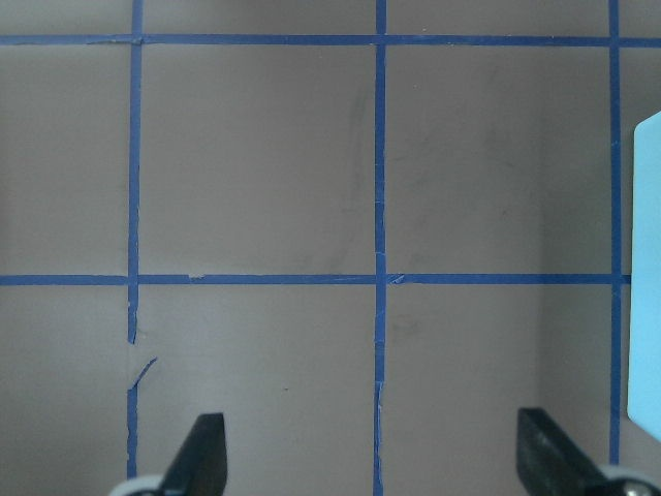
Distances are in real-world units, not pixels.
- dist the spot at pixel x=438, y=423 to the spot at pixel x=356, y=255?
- 0.188 meters.
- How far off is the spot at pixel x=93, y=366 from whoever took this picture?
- 0.475 meters.
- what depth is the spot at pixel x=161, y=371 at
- 0.476 meters.
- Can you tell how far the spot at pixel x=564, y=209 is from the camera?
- 0.482 meters.
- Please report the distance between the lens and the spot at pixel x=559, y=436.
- 0.125 meters.
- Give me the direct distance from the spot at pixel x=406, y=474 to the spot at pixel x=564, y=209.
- 0.311 meters.
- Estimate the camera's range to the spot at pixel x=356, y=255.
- 0.479 meters.
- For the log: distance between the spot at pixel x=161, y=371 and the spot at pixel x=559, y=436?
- 0.428 meters.
